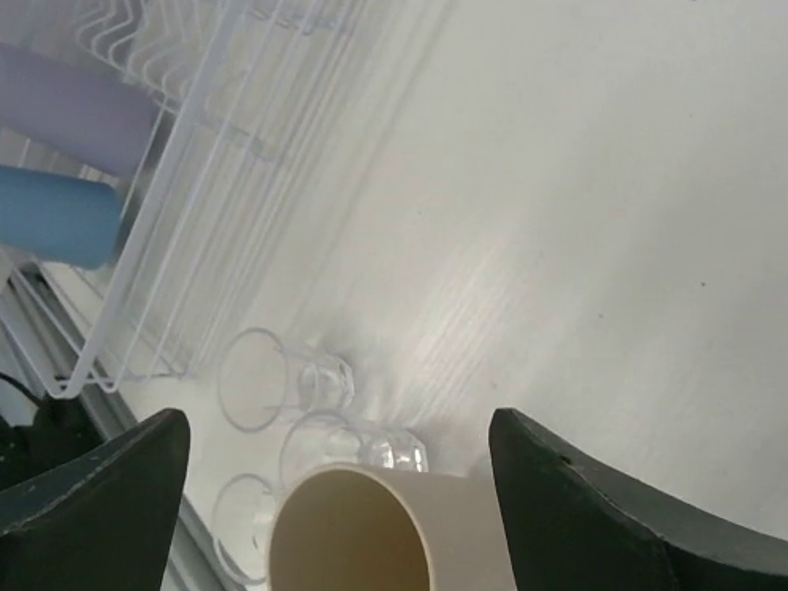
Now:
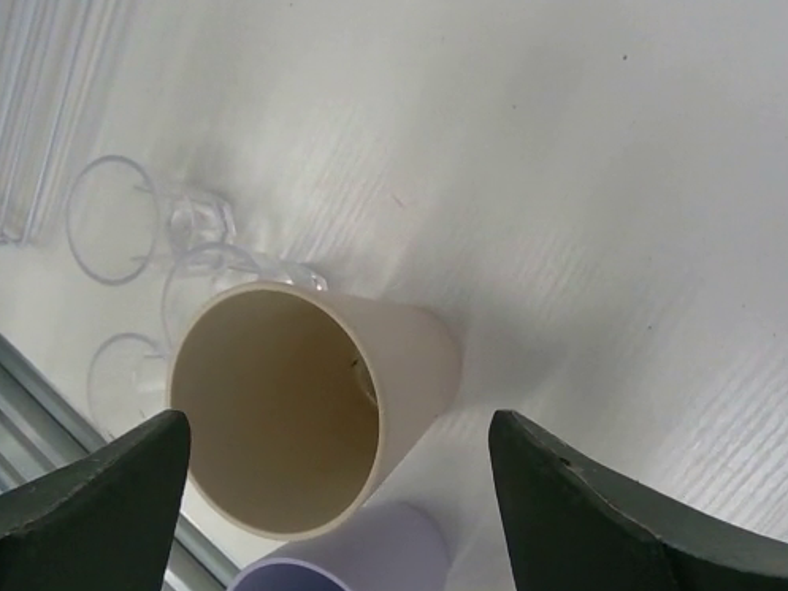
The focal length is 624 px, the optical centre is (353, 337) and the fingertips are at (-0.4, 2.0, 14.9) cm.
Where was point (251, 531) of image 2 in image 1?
out of view
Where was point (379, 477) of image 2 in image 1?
out of view
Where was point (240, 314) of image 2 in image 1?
[328, 487]
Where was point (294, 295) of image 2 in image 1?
[371, 478]
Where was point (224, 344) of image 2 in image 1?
[316, 508]
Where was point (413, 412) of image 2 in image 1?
[471, 586]
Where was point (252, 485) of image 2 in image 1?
out of view
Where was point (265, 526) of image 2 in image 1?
out of view
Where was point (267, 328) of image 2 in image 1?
[349, 502]
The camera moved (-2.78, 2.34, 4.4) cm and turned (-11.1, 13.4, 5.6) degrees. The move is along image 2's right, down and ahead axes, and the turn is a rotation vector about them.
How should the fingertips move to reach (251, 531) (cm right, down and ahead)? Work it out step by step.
In image 1: out of view, so can't triangulate
Depth by eye ~ 20.9 cm
Right of the camera = (x - centre x) * depth / focal length = (251 - 353) * 20.9 / 624 = -3.4 cm
Down from the camera = (y - centre y) * depth / focal length = (531 - 337) * 20.9 / 624 = 6.5 cm
Offset = (right, down, depth) - fingertips = (-3.4, 6.5, 20.9) - (-0.4, 2.0, 14.9) = (-3.0, 4.5, 6.0) cm
Between the fingers? no
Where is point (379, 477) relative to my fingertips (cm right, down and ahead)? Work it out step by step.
In image 1: out of view, so can't triangulate
Depth by eye ~ 19.9 cm
Right of the camera = (x - centre x) * depth / focal length = (379 - 353) * 19.9 / 624 = 0.8 cm
Down from the camera = (y - centre y) * depth / focal length = (477 - 337) * 19.9 / 624 = 4.5 cm
Offset = (right, down, depth) - fingertips = (0.8, 4.5, 19.9) - (-0.4, 2.0, 14.9) = (1.2, 2.5, 5.0) cm
Between the fingers? no
